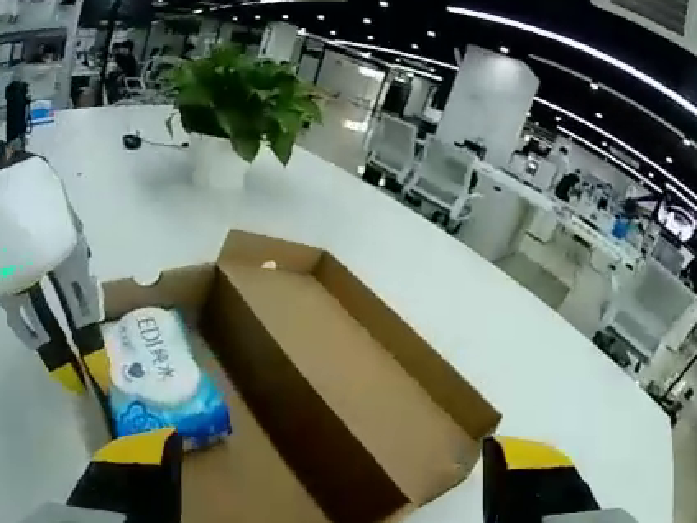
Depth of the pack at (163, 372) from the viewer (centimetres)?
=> ~23.7 cm
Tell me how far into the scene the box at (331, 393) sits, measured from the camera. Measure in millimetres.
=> ~250 mm
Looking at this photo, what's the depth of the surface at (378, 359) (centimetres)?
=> ~35.2 cm
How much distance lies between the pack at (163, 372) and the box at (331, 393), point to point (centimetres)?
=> ~13.5 cm
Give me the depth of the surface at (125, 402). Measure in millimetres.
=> ~210 mm
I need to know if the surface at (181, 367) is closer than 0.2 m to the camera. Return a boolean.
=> false
